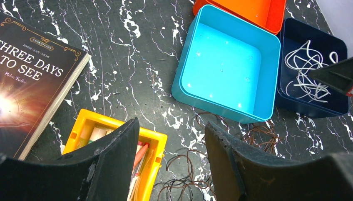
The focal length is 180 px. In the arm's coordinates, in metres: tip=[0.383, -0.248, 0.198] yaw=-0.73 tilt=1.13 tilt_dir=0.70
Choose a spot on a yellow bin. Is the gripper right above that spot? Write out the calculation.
Yellow bin: pixel (156, 140)
Where the gripper would land: (150, 131)
Error right in the image ≈ 0.009 m
Error up in the image ≈ -0.011 m
Image right, in the arm's axes = (cos(yaw), sin(yaw)) = (cos(-0.73), sin(-0.73)) = (0.745, -0.667)
Image up, in the arm's axes = (-sin(yaw), cos(yaw)) = (0.667, 0.745)
Move = error right * image right + error up * image up = 0.009 * (0.745, -0.667) + (-0.011) * (0.667, 0.745) = (-0.001, -0.014) m
Target = tip + move = (0.383, -0.248) + (-0.001, -0.014) = (0.382, -0.262) m
Distance to move = sqrt((-0.001)^2 + (-0.014)^2) = 0.014 m
Lined up (within 0.02 m)? 0.014 < 0.02, so yes
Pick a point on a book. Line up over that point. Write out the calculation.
Book: pixel (29, 83)
Where the gripper would land: (150, 131)
Error right in the image ≈ -0.181 m
Error up in the image ≈ 0.074 m
Image right, in the arm's axes = (cos(yaw), sin(yaw)) = (cos(-0.73), sin(-0.73)) = (0.745, -0.667)
Image up, in the arm's axes = (-sin(yaw), cos(yaw)) = (0.667, 0.745)
Move = error right * image right + error up * image up = -0.181 * (0.745, -0.667) + 0.074 * (0.667, 0.745) = (-0.085, 0.176) m
Target = tip + move = (0.383, -0.248) + (-0.085, 0.176) = (0.298, -0.072) m
Distance to move = sqrt((-0.085)^2 + 0.176^2) = 0.195 m
Lined up to begin with (within 0.02 m)? 0.195 >= 0.02, so no
